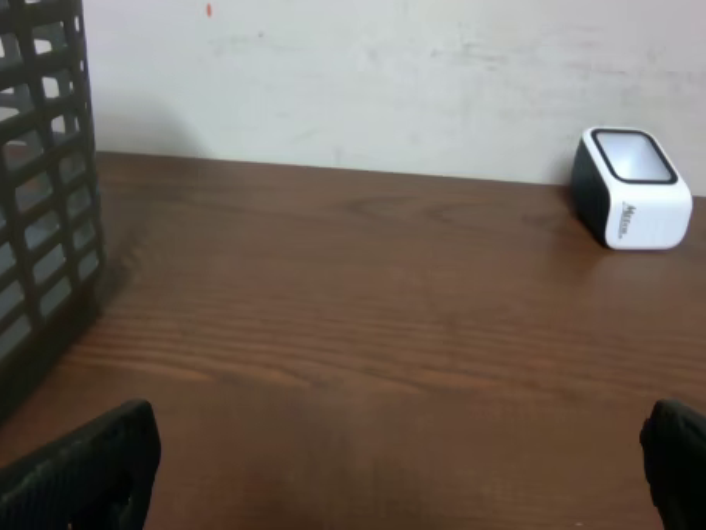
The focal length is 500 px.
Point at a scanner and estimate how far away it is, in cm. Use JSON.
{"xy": [634, 186], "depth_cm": 46.4}
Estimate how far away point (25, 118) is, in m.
0.25
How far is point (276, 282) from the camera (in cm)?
40.6
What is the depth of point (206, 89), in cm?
55.1
